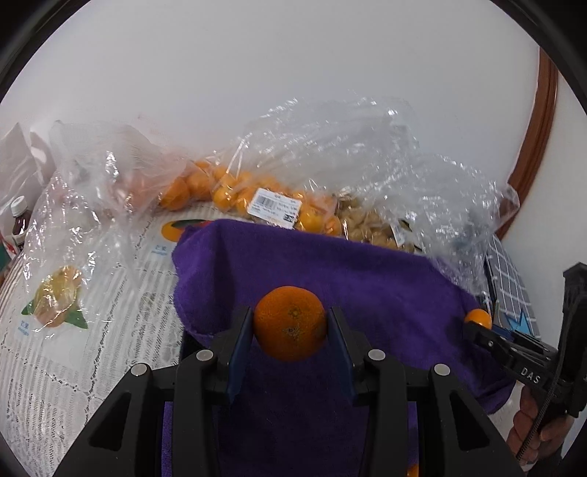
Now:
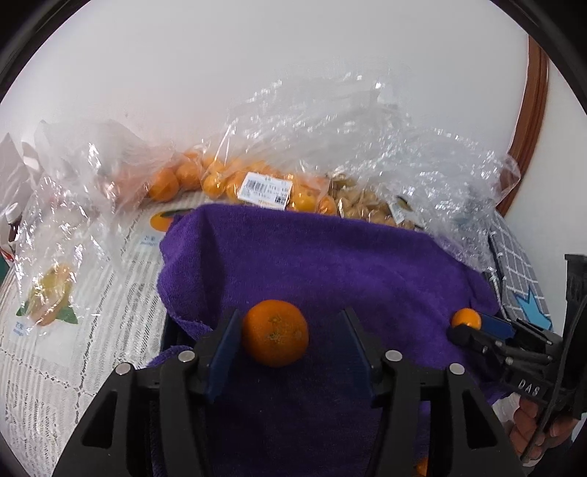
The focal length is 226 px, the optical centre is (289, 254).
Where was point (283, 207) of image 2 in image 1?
[291, 226]
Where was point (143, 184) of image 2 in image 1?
[157, 194]
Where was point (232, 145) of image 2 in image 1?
[245, 160]
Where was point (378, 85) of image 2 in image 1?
[391, 112]
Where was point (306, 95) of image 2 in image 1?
[320, 115]
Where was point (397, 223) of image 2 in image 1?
[398, 245]
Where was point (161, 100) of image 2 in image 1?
[175, 106]
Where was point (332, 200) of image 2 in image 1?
[338, 220]
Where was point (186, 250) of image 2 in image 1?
[202, 266]
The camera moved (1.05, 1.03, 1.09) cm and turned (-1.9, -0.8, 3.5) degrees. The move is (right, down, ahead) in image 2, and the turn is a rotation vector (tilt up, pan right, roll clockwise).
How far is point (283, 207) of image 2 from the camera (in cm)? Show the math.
Match in image 1: (291, 226)
Lens distortion: small
With the camera's turn undone = (291, 226) rotated by (1.9, 0.8, -3.5) degrees = (292, 218)
Disparity in y = 218 − 207 = 11 px
Pixels from centre = 218 − 254 = -36 px
Depth = (focal length × move down − pixels from centre × move ahead) / disparity = (226 × 1.03 − (-36) × 1.09) / 11 = (232.78 − (-39.24)) / 11 = 272.02 / 11 = 24.7 cm
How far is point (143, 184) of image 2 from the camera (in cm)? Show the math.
Match in image 1: (157, 194)
Lens distortion: too large to triangulate
Depth ≈ 19.2 cm
